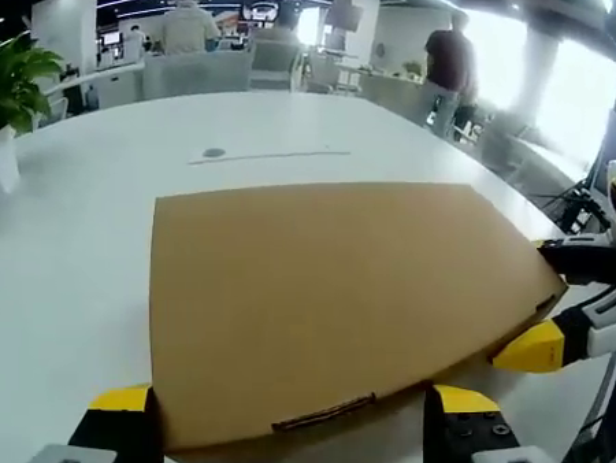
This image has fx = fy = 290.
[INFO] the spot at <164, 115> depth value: 0.786 m
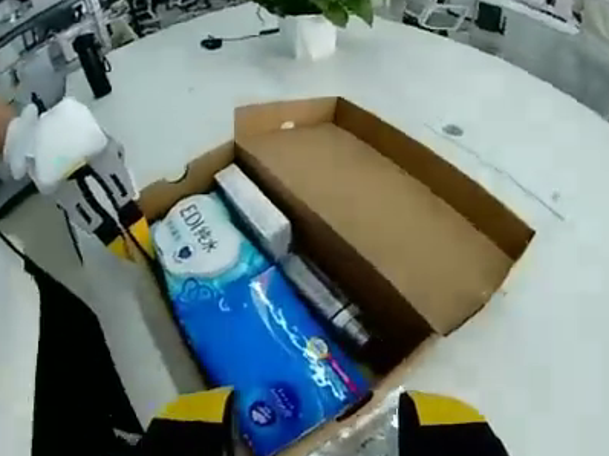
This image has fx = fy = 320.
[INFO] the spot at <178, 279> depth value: 0.275 m
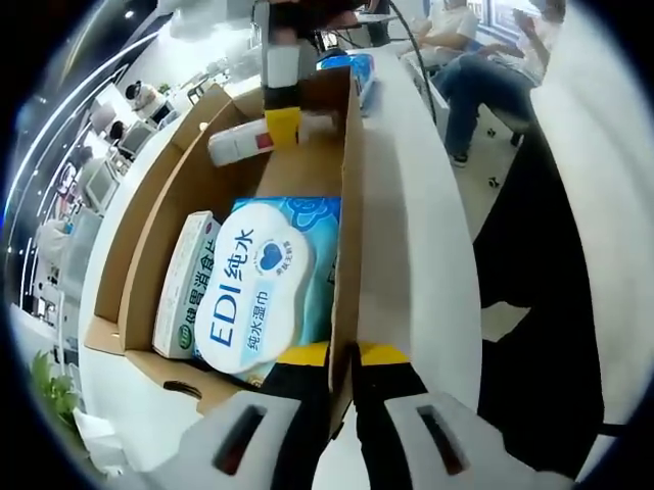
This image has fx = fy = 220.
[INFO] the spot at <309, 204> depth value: 0.142 m
